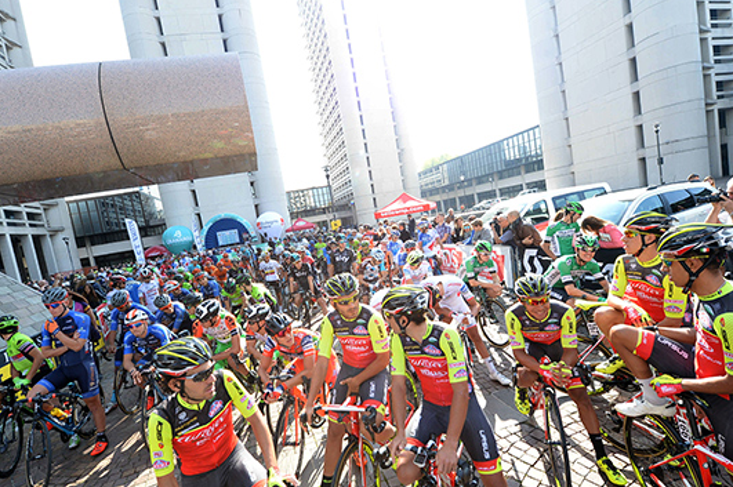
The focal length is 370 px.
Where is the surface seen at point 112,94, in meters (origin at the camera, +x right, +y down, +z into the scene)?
(-2.95, -1.72, 4.14)

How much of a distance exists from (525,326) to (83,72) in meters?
5.82

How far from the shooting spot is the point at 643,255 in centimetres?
422

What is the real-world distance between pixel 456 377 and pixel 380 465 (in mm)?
1607

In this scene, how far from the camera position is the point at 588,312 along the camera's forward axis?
5.71 meters

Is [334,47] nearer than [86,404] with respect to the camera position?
No

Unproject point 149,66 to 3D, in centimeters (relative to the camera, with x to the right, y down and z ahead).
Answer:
(-261, -211, 432)

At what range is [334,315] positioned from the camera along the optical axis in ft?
14.0

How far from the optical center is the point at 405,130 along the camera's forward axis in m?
67.3

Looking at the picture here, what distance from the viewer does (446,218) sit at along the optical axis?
17.1 meters

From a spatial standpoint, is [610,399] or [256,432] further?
[610,399]

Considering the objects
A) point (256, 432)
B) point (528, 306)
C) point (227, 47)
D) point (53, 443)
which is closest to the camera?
point (256, 432)

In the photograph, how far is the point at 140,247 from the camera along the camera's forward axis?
1465cm

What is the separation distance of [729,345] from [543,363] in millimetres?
1514

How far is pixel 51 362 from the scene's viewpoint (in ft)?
17.2

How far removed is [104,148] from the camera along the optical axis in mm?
4219

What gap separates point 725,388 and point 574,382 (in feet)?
3.81

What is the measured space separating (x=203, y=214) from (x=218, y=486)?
139 ft

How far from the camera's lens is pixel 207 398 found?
2917 mm

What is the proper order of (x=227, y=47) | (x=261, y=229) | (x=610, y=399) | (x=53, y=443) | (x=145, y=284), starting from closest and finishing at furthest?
(x=610, y=399)
(x=53, y=443)
(x=145, y=284)
(x=261, y=229)
(x=227, y=47)

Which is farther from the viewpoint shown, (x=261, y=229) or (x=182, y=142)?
(x=261, y=229)

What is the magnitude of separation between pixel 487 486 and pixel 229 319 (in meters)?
4.14

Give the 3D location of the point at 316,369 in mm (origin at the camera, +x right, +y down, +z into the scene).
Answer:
(-544, 1355, 3844)
